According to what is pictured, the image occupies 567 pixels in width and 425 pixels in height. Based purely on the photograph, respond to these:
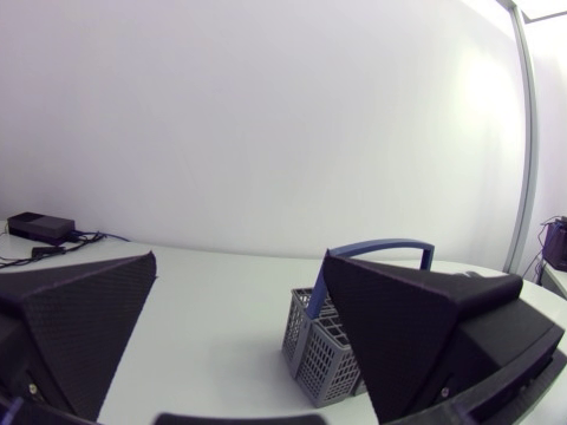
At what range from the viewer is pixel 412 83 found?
81.0cm

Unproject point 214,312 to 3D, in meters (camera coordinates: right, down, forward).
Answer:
(-0.130, 0.199, 0.491)

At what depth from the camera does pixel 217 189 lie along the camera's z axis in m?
0.78

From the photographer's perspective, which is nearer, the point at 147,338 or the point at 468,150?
the point at 147,338

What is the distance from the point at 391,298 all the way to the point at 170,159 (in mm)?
781

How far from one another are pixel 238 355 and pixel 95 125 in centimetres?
77.7

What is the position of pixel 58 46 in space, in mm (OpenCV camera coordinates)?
(-773, -587, 553)

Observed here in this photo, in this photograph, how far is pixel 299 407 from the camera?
0.950 feet

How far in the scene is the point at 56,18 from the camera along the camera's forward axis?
1.684 ft

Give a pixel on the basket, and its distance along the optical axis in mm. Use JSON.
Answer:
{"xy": [325, 346], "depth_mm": 284}

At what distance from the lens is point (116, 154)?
2.280 feet

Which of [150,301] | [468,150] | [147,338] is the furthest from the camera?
[468,150]

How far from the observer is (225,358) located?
0.37 meters

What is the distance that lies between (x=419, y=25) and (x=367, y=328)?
1.16m

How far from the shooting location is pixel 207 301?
0.53m

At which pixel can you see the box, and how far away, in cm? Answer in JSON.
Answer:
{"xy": [39, 224], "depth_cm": 55.7}

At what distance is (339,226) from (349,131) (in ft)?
1.00

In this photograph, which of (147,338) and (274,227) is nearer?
(147,338)

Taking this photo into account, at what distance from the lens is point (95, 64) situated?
0.61m
